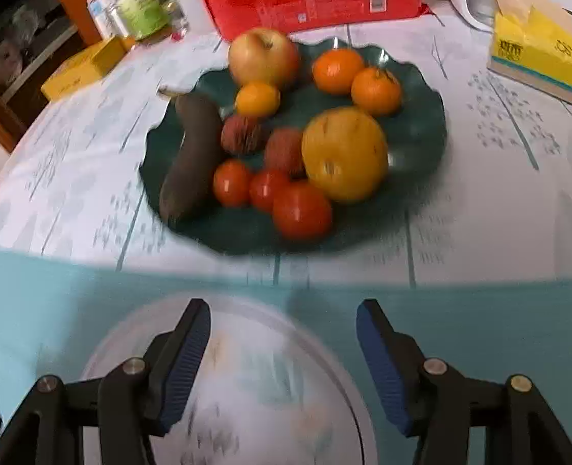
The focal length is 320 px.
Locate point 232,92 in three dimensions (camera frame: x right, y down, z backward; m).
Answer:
(-0.051, -0.134, -0.275)

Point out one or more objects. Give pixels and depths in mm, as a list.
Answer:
- dark green scalloped plate (420, 126): 201 mm
- red-yellow apple (263, 56): 229 mm
- large red tomato (301, 210): 169 mm
- big yellow-orange round fruit (343, 154): 164 mm
- dark overripe banana (190, 156): 209 mm

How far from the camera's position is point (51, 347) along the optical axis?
19.3cm

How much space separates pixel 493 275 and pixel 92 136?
44.3cm

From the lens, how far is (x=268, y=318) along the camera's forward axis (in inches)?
6.89

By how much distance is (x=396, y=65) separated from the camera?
23.2 centimetres

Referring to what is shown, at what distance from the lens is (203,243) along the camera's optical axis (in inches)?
7.09

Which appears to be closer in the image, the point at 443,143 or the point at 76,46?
the point at 443,143

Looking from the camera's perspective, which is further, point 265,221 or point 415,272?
point 265,221

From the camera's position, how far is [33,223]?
281mm

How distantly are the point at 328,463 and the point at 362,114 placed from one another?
19.2cm

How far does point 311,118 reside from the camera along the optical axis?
24.1 centimetres

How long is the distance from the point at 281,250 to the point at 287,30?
0.323 m

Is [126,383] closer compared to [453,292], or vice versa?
[126,383]

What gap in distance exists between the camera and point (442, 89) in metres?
0.239

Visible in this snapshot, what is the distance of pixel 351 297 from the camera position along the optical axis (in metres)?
0.171

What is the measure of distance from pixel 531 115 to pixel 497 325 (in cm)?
19.9

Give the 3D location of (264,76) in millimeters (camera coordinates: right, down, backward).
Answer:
(-18, -130, -238)
